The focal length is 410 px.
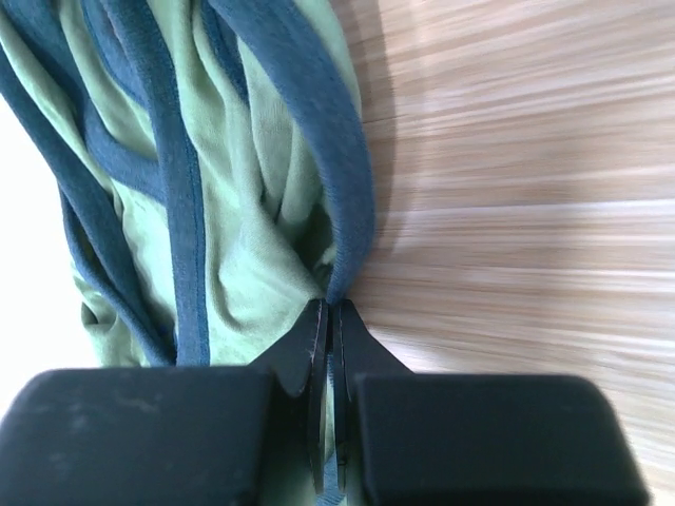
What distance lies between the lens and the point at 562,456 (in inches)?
1.16

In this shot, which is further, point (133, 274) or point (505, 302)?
point (133, 274)

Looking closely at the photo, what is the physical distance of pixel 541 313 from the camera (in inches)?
4.42

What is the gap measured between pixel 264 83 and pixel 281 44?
0.014 meters

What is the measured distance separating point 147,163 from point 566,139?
0.150 metres

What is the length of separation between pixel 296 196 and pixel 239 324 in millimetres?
64

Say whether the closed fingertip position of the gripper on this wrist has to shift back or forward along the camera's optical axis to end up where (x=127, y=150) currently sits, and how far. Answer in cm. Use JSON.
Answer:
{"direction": "forward", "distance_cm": 2.2}

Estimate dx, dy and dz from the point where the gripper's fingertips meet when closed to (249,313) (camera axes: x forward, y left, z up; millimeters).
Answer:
(10, 32, -6)

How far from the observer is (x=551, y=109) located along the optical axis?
0.097 m

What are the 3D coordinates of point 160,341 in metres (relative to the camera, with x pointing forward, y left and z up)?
(0.207, 0.090, -0.045)

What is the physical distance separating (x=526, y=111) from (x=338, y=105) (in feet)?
0.157

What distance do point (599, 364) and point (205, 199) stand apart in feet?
0.452

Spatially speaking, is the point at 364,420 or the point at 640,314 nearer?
the point at 364,420

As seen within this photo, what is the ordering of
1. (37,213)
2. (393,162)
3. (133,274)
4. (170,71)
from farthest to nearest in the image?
(37,213) → (133,274) → (170,71) → (393,162)

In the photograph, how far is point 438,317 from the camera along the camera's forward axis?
0.130m

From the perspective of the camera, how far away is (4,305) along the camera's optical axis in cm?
36.1

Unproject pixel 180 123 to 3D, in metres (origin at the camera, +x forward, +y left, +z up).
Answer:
(0.149, 0.057, 0.047)

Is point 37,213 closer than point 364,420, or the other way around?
point 364,420

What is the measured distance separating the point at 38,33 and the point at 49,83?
0.020 m

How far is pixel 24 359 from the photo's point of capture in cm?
38.2

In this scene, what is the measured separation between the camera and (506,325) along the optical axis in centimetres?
11.9

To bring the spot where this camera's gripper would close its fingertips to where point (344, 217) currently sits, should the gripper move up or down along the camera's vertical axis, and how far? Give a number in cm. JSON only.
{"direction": "up", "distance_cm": 2.8}

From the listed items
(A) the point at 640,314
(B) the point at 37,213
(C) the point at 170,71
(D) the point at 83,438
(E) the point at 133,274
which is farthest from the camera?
(B) the point at 37,213

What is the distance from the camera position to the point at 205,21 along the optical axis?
0.426 ft

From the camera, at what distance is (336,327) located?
106mm

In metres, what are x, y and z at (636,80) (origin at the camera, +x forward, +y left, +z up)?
(0.086, -0.063, 0.036)

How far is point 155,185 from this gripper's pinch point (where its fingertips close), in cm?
8.8
